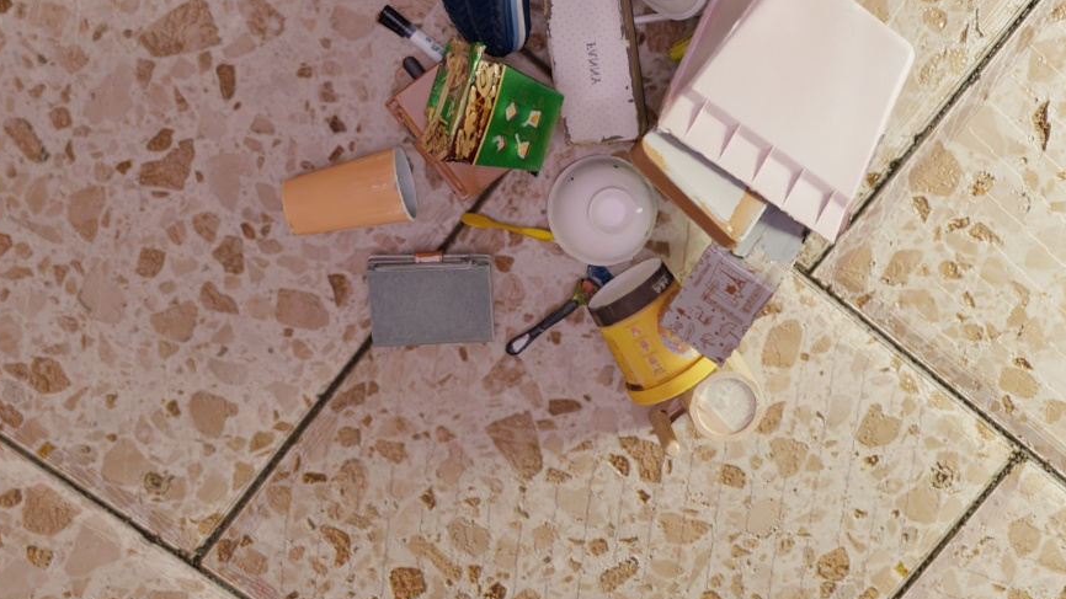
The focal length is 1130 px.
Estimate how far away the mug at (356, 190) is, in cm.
115.2
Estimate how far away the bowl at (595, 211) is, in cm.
117.0
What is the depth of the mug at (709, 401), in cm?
120.2
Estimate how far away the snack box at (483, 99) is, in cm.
109.1
